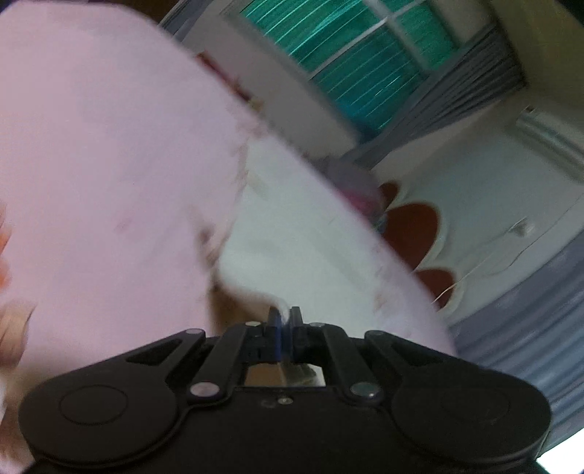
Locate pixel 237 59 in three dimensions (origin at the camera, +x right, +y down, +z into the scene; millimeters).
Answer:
(-345, -1350, 1591)

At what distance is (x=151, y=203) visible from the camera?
220 millimetres

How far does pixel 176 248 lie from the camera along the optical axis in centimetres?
21.7

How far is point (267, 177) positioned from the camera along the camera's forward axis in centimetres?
46.8

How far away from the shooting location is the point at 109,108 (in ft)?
0.740

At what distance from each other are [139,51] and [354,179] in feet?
5.435

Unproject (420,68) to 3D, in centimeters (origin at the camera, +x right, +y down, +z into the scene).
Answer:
(109.4, -146.7, 167.0)

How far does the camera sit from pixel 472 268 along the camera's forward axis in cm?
127.8

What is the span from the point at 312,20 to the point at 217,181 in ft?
6.479

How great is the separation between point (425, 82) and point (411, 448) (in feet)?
7.941

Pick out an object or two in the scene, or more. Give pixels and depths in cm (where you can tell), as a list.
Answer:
- teal window (358, 47)
- small white garment (292, 233): 41.4 cm

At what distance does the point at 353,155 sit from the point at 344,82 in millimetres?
607

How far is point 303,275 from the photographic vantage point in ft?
1.209

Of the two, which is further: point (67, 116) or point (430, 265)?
point (430, 265)

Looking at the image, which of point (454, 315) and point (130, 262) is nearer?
point (130, 262)

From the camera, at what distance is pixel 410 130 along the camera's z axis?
6.191 feet

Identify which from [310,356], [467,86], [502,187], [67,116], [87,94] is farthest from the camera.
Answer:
[467,86]

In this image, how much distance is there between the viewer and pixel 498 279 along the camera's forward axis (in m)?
1.121
